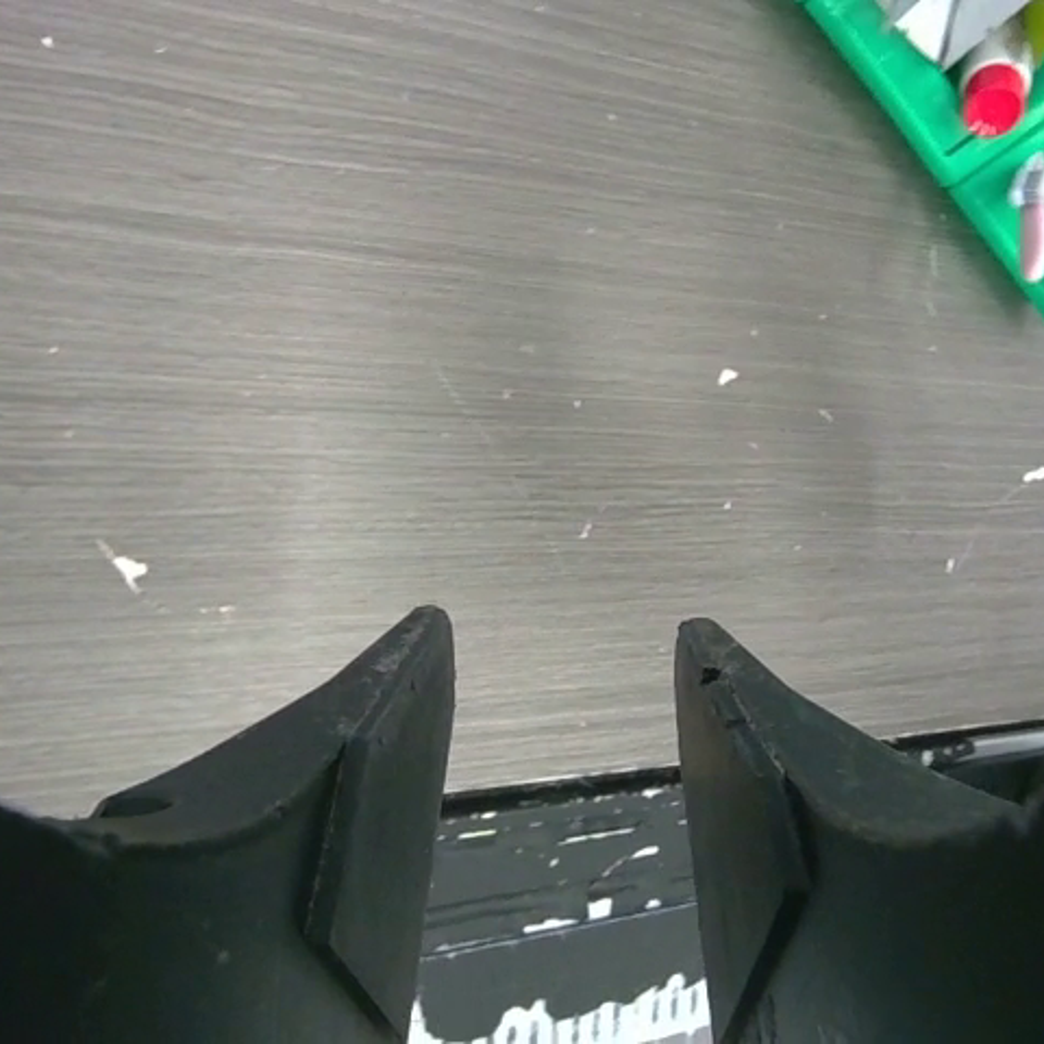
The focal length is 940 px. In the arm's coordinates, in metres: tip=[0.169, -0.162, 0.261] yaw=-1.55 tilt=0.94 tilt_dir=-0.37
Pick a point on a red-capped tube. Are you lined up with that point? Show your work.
Red-capped tube: at (997, 88)
Spot straight below the gripper: (277, 558)
Offset right in the picture ≈ 0.311 m
Offset up in the picture ≈ 0.215 m
Picture right, in the arm's axes = (cos(yaw), sin(yaw)) = (cos(-1.55), sin(-1.55)) = (0.021, -1.000)
Picture up, in the arm's axes = (-sin(yaw), cos(yaw)) = (1.000, 0.021)
Move = offset right * picture right + offset up * picture up = 0.311 * (0.021, -1.000) + 0.215 * (1.000, 0.021) = (0.222, -0.306) m
Goal = tip + move = (0.169, -0.162) + (0.222, -0.306) = (0.391, -0.468) m
Length of the move = sqrt(0.222^2 + (-0.306)^2) = 0.378 m
Lined up (within 0.02 m)? 0.378 >= 0.02, so no
